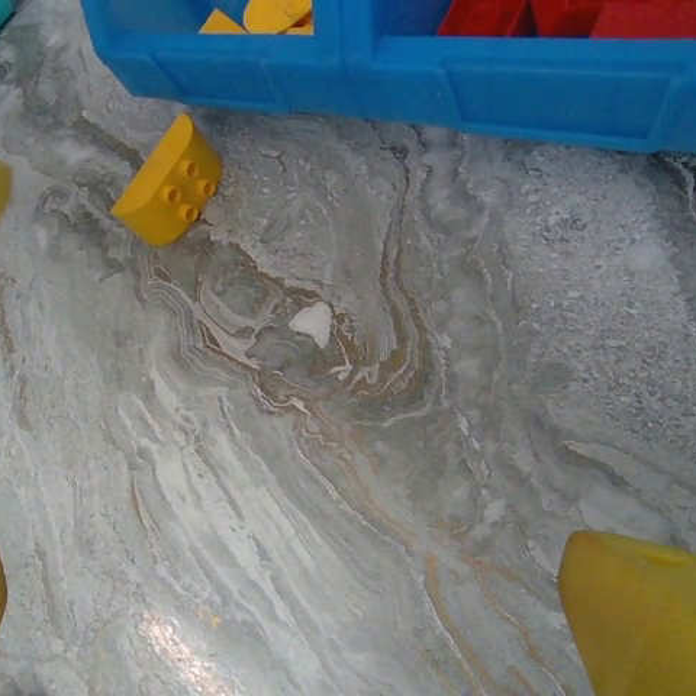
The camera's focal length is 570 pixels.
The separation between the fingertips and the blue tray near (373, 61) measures 7.6 in.
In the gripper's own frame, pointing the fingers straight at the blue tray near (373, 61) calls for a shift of 1.4 in to the right and 3.1 in up.
